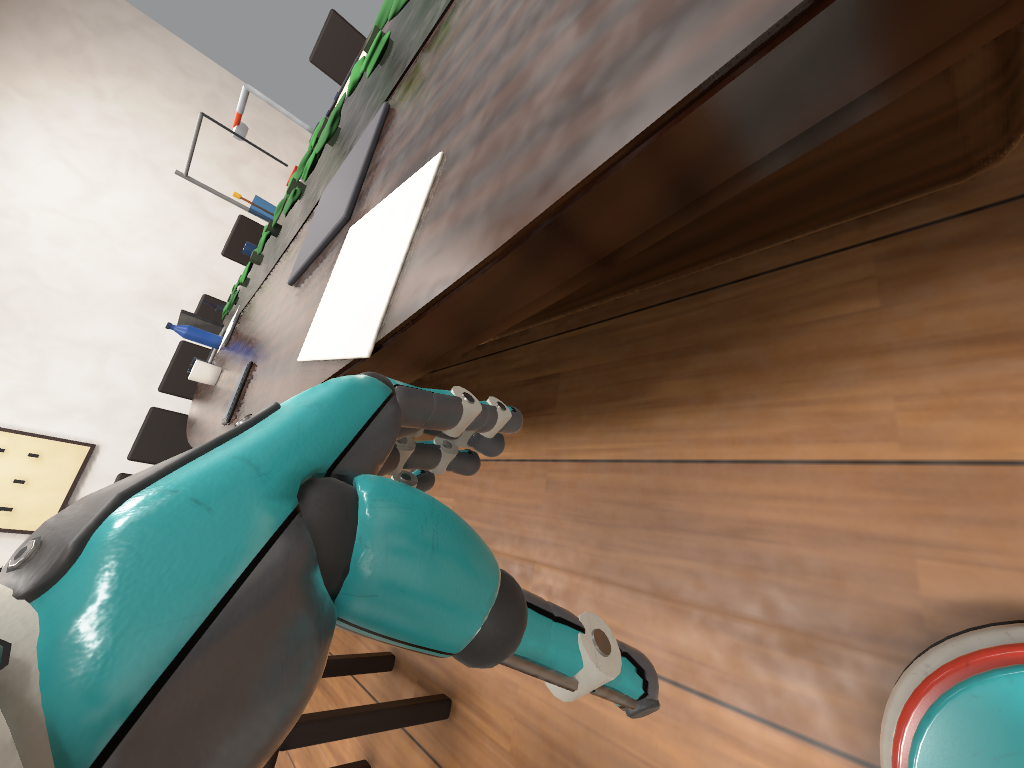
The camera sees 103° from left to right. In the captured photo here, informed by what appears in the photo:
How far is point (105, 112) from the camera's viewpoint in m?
4.196

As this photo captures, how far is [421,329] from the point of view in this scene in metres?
0.308

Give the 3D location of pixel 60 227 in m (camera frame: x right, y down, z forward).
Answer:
(-4.265, -1.478, 3.868)

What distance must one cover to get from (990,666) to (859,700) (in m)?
0.223

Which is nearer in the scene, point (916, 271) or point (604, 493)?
point (916, 271)

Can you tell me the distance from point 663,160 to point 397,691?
5.495 feet

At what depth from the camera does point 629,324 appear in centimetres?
114.3

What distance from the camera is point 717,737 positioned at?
0.695m

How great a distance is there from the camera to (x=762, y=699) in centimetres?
66.9

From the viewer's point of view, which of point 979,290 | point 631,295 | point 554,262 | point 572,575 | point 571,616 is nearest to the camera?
point 571,616

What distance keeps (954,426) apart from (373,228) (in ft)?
2.836

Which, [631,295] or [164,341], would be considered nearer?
[631,295]

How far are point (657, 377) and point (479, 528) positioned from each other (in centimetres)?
73.6

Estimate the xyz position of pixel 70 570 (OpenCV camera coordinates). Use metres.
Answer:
(-0.040, 0.017, 0.037)

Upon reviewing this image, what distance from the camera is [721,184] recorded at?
7.69 inches

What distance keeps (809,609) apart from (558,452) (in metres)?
0.644

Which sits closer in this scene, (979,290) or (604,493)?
(979,290)

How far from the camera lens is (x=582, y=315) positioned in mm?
1298

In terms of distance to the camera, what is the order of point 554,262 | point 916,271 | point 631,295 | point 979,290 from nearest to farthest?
point 554,262 → point 979,290 → point 916,271 → point 631,295

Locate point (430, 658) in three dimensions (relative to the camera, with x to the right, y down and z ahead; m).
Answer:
(-0.256, 0.862, 1.287)

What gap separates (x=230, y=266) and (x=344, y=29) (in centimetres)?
276.2

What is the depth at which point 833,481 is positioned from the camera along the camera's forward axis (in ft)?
2.280

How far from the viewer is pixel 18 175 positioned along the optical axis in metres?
3.734
